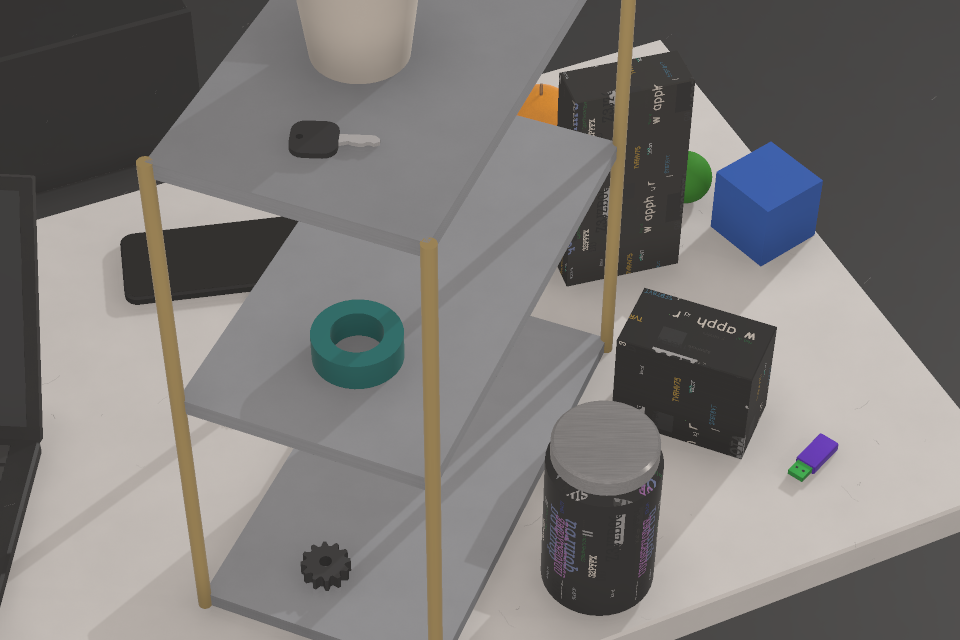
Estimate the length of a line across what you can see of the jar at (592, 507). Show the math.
Actual size: about 7.1 cm
Endpoints: (543, 504), (659, 512)
Apparent size = sqrt((659 - 543)^2 + (512 - 504)^2) = 116 px
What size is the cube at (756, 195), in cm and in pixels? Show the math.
Actual size: about 8.7 cm
Endpoints: (722, 168), (809, 237)
Apparent size = sqrt((809 - 722)^2 + (237 - 168)^2) = 111 px
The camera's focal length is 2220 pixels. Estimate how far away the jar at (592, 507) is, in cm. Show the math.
Distance from the camera = focal length * actual size / apparent size = 2220 * 7.1 / 116 = 135.9 cm
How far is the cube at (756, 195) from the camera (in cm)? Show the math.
Distance from the camera = focal length * actual size / apparent size = 2220 * 8.7 / 111 = 174.0 cm
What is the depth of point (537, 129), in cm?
146.1
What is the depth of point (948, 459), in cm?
152.0
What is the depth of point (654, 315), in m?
1.503
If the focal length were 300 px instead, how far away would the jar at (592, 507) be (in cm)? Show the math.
Distance from the camera = focal length * actual size / apparent size = 300 * 7.1 / 116 = 18.4 cm
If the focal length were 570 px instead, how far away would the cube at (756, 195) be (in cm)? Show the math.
Distance from the camera = focal length * actual size / apparent size = 570 * 8.7 / 111 = 44.7 cm
